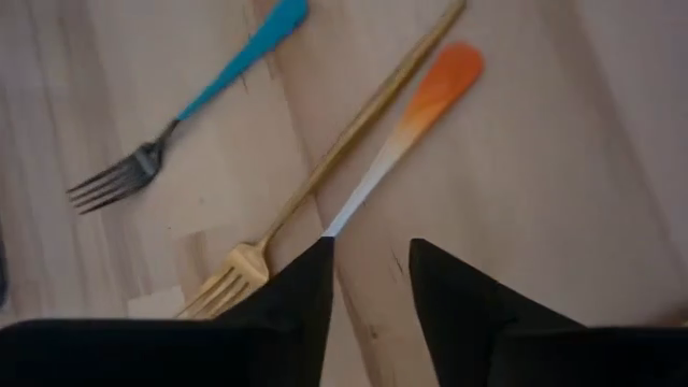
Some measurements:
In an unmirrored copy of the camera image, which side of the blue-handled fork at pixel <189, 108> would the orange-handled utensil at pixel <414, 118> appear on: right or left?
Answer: Right
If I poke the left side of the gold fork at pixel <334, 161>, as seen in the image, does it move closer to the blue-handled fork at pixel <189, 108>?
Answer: No
